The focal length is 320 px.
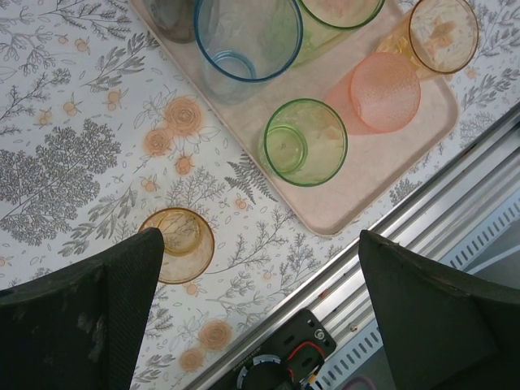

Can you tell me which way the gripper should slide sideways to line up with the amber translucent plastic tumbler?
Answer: left
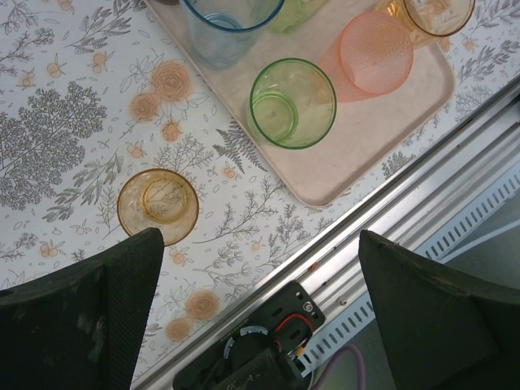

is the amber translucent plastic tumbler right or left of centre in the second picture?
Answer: right
